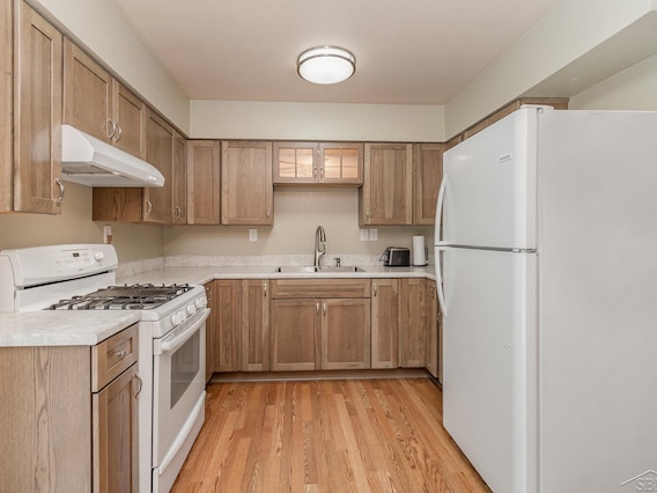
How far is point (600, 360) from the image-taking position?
1.53 metres

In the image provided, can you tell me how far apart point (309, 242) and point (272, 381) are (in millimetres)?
1302

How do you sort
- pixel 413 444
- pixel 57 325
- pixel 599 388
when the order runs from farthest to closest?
pixel 413 444, pixel 599 388, pixel 57 325

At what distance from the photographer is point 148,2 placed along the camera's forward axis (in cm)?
197

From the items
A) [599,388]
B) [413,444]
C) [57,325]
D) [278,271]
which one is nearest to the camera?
[57,325]

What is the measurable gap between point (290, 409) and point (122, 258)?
1.60 metres

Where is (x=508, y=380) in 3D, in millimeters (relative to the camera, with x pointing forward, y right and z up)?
(1596, 730, -544)

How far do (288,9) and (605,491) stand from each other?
2601 mm

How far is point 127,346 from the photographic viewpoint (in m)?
1.47

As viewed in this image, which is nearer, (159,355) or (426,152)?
(159,355)

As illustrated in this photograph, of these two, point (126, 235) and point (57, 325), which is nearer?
point (57, 325)

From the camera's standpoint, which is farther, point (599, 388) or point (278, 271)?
point (278, 271)

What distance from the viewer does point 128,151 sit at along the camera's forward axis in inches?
87.2

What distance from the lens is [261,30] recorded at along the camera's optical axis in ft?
7.32

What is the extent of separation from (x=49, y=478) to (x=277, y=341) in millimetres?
1994

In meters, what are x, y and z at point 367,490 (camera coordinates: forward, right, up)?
(1.83, 0.18, -1.15)

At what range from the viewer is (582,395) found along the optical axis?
5.02 feet

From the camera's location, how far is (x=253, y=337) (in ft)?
10.2

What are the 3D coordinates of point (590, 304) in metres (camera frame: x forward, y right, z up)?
(1.52, 1.01, -0.23)

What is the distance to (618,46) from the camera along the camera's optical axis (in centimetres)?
186

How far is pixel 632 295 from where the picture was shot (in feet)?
5.02

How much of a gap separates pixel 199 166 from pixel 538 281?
9.19 feet

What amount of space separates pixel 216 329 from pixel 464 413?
6.25 feet
